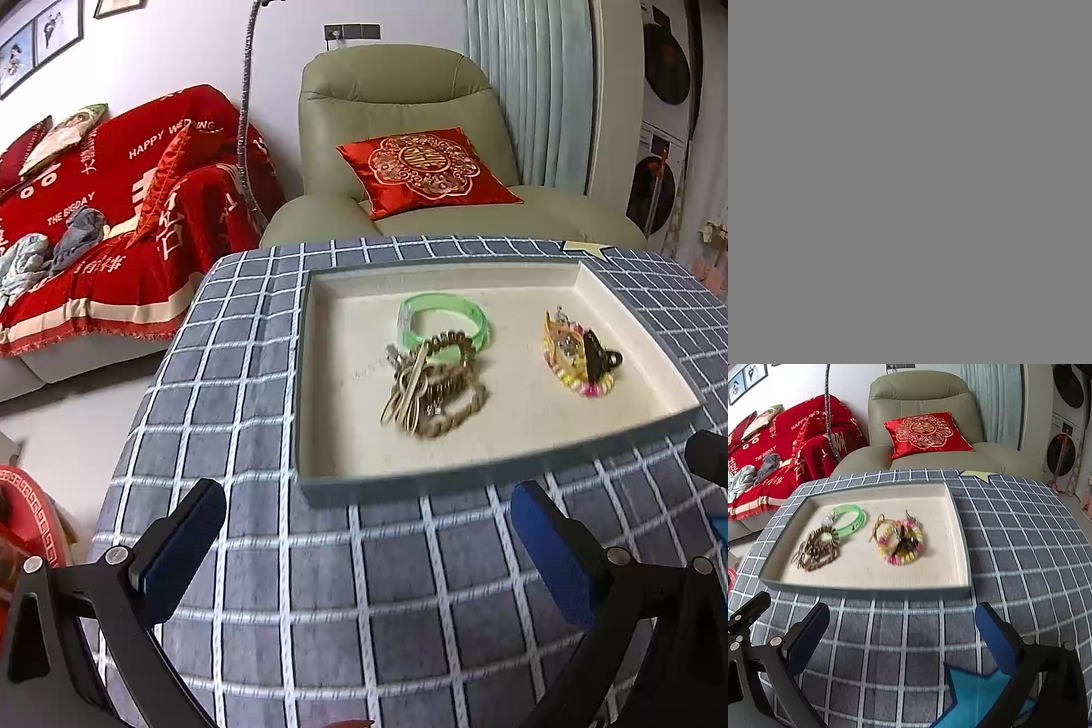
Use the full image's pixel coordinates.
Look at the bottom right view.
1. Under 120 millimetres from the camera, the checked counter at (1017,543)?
no
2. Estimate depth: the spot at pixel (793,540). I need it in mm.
about 268 millimetres
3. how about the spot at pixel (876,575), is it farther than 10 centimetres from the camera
yes
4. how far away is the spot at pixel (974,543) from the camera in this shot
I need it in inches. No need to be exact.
about 9 inches
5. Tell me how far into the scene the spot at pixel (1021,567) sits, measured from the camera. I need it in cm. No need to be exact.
about 21 centimetres
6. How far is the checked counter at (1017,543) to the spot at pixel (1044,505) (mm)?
about 185 millimetres
